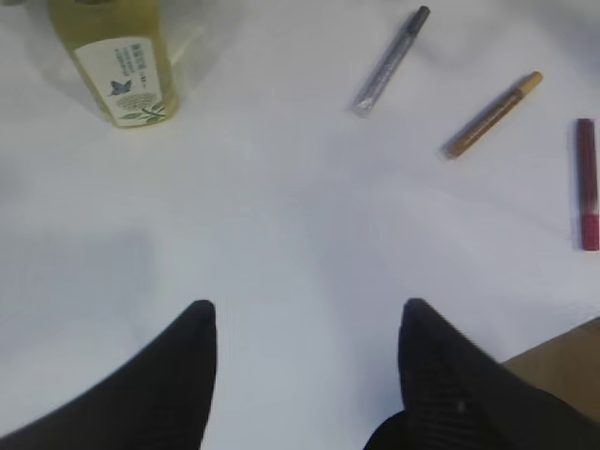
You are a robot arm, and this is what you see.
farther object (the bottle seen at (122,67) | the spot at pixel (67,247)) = the spot at pixel (67,247)
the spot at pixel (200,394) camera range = 10 centimeters
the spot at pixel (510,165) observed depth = 43 centimeters
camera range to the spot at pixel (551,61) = 47 centimeters
